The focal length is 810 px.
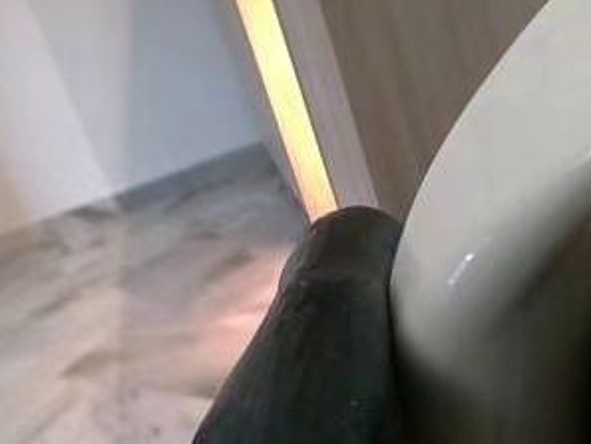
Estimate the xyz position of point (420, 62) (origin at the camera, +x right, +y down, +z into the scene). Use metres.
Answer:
(0.154, -0.195, 0.983)

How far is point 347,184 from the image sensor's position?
4.088 ft

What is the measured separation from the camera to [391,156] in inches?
39.98

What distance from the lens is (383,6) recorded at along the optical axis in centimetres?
95.6

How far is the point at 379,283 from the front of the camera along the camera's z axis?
0.236ft

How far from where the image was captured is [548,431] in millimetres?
71

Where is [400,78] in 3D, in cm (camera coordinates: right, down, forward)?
(13.0, -17.5, 98.6)

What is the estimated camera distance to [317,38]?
1.051 metres

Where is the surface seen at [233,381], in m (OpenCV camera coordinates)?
(-0.005, 0.013, 0.065)

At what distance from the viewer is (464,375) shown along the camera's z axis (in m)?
0.066

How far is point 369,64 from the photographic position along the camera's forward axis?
97.5 cm

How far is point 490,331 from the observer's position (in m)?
0.063
